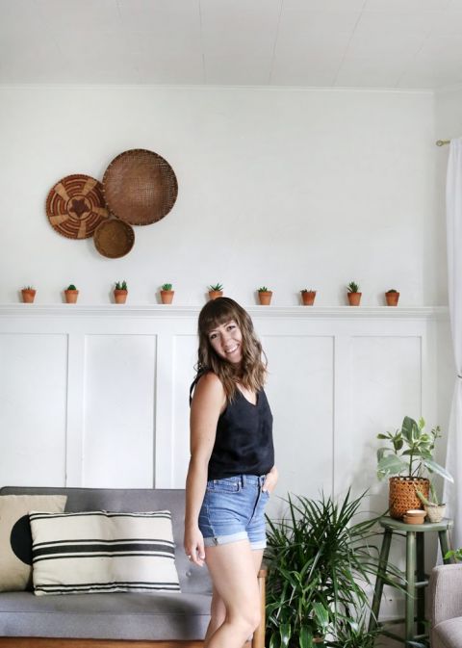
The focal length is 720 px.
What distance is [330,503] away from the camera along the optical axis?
3598 mm

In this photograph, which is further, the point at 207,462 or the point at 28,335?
the point at 28,335

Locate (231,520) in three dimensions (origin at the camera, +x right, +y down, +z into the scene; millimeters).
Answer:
(1, 604, 2209)

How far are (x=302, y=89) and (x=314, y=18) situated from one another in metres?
0.76

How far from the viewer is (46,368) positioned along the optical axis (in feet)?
12.0

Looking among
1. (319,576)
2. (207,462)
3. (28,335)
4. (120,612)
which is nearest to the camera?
(207,462)

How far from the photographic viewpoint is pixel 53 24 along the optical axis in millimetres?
3098

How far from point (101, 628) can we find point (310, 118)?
2623 mm

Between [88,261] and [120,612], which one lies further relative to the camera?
[88,261]

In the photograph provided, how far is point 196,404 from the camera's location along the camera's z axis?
2246 millimetres

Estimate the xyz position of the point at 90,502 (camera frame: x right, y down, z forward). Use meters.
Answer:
(-0.63, 0.80, 3.23)

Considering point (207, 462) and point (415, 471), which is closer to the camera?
point (207, 462)

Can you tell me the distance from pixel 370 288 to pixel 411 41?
3.91ft

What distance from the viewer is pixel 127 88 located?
12.3ft

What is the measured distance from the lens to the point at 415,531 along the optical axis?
3.24 meters

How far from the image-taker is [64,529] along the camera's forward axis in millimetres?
2977

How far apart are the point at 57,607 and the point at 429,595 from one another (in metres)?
1.47

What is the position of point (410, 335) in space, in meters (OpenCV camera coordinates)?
(0.92, 0.06, 3.67)

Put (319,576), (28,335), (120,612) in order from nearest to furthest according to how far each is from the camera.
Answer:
1. (120,612)
2. (319,576)
3. (28,335)

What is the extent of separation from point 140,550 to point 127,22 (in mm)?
2215

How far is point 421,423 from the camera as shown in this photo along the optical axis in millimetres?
3424

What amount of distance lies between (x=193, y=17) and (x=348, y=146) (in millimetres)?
1132

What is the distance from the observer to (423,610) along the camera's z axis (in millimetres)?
3389
